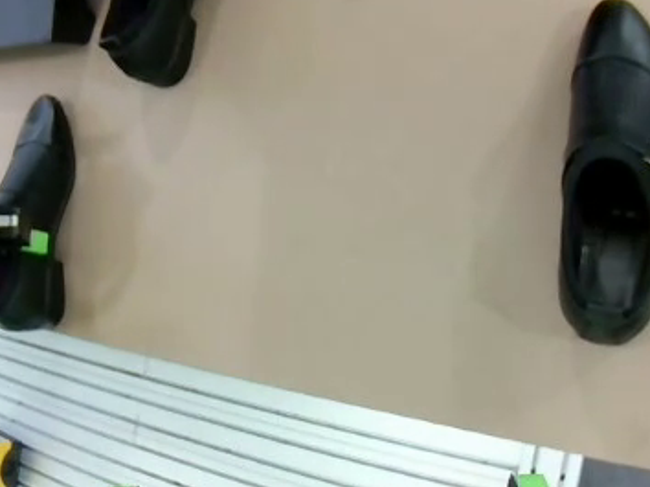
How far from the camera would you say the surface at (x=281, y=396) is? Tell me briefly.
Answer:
Depth: 73.9 centimetres.
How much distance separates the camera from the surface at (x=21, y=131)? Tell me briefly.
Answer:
It's about 74.0 centimetres away.
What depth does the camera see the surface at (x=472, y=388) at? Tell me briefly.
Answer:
I'd say 52.2 centimetres.
